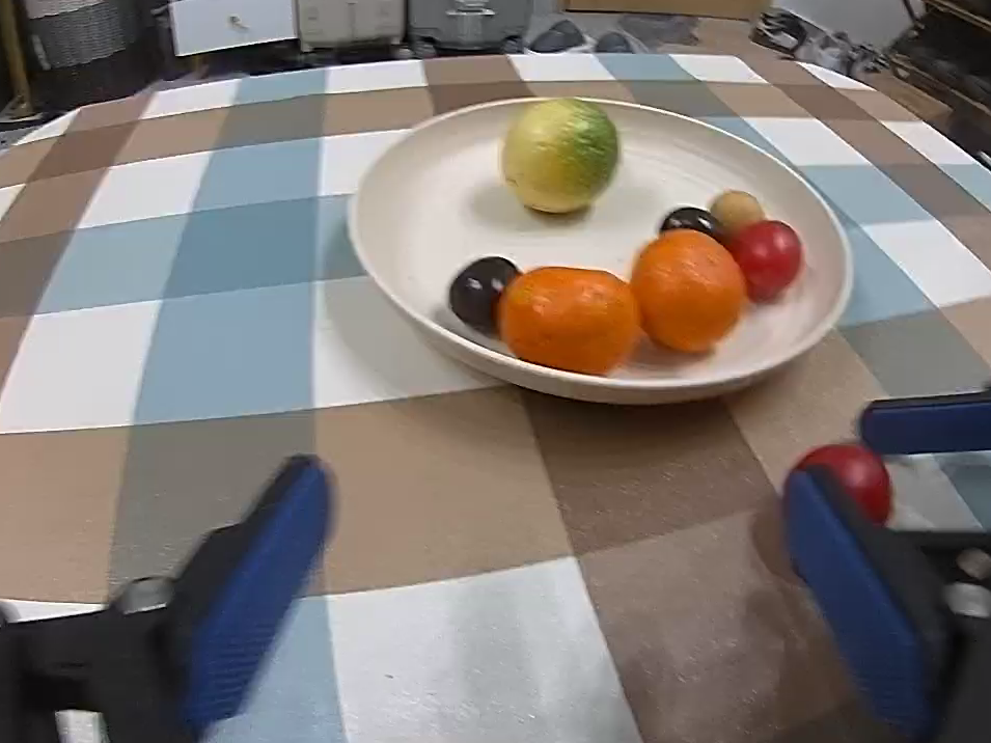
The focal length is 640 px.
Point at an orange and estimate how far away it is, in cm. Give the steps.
Position in the image: (559, 315)
Endpoints: (498, 311), (639, 327)
Size in the image = √((639 - 498)² + (327 - 311)²) = 142 px
Real size ≈ 4.2 cm
Depth = focal length · real size / size in the image = 640 · 4.2 / 142 = 18.9 cm
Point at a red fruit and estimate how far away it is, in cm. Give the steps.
Position in the image: (767, 250)
Endpoints: (755, 223), (783, 289)
Size in the image = √((783 - 755)² + (289 - 223)²) = 72 px
Real size ≈ 2.7 cm
Depth = focal length · real size / size in the image = 640 · 2.7 / 72 = 24.0 cm
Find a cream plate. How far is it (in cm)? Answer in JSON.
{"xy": [432, 208], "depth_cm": 27.0}
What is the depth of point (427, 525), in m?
0.163
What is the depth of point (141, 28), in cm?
140.0
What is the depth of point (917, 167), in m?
0.379
